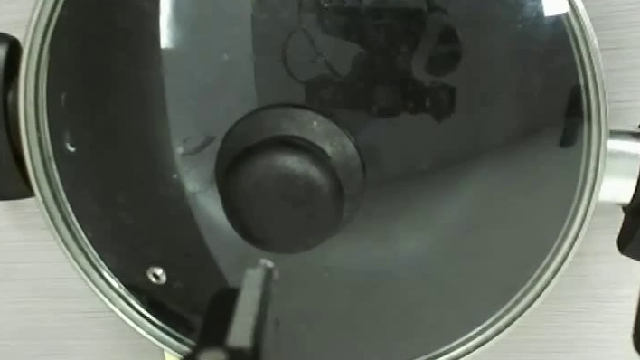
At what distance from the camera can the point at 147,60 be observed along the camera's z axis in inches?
11.52

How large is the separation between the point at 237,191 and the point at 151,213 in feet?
0.285

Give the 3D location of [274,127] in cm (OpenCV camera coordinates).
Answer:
(-1.6, -1.9, 24.1)

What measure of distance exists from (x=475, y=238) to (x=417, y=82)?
2.78 inches

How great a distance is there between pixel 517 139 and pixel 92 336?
0.361 metres

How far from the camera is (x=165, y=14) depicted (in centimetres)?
28.5

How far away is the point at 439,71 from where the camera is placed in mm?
273

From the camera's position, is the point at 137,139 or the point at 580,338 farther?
the point at 580,338

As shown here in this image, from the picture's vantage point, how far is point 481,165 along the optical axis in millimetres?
278

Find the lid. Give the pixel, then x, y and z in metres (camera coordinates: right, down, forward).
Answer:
(455,197), at (0.058, 0.008, 0.283)

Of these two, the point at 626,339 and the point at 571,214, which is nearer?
the point at 571,214

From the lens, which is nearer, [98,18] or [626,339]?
[98,18]

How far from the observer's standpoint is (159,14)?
285mm

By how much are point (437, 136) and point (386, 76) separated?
3.3cm

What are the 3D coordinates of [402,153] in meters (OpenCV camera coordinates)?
(0.035, -0.011, 0.282)

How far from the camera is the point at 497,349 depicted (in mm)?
442

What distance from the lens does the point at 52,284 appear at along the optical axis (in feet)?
1.577

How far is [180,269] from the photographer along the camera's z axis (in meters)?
0.317
